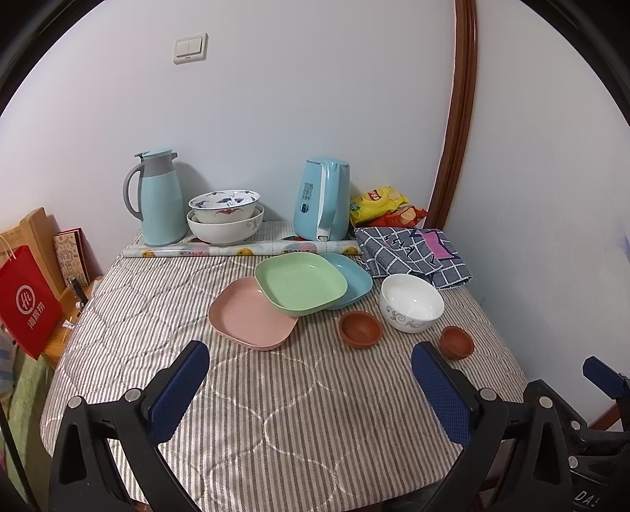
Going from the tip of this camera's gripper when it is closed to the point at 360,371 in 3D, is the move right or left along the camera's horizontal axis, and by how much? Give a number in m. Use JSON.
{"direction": "right", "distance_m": 0.073}

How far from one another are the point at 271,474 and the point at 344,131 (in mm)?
749

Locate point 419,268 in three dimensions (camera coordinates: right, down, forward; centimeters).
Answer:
(24.9, -1.2, 51.5)

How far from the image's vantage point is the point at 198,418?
0.809 ft

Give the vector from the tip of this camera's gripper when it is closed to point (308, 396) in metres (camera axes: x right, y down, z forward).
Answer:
(-0.003, 0.130, 0.164)

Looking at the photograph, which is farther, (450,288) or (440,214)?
(440,214)

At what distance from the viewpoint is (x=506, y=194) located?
1.529 ft

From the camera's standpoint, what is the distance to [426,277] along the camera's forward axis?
1.701 ft

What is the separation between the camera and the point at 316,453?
0.765ft

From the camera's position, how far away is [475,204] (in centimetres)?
59.3

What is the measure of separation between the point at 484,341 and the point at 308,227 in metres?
0.482

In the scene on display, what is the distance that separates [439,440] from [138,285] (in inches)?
24.14

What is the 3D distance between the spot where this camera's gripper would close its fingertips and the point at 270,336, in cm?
25.1

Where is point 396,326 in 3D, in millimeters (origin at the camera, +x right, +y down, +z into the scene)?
(143, 89, 381)

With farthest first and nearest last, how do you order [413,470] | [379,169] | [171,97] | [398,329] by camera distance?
[379,169] → [171,97] → [398,329] → [413,470]

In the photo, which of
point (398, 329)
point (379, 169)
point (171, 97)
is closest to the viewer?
point (398, 329)

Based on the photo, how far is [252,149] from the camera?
1.895ft

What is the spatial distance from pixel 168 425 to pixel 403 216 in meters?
0.629

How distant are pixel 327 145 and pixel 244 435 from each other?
0.677 m

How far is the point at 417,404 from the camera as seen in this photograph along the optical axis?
0.290m

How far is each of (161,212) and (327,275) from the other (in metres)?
0.424

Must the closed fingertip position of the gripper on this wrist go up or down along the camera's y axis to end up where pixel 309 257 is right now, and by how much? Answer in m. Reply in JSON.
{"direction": "up", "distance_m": 0.065}

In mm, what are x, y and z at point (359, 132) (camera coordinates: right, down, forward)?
(137, -402, 595)

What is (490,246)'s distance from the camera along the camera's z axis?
21.82 inches

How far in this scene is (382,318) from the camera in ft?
1.399

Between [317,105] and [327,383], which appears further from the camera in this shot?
[317,105]
